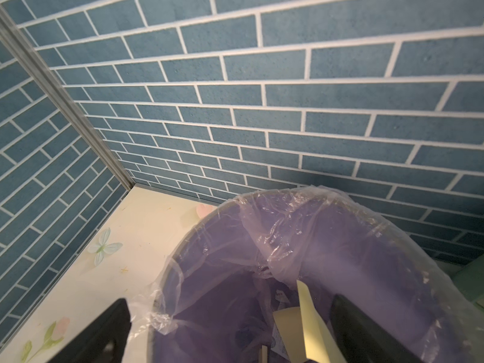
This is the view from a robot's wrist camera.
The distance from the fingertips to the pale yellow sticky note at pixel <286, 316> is 30.7 cm.
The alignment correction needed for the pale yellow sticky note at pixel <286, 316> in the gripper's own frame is 10.3 cm to the right and 24.5 cm down.
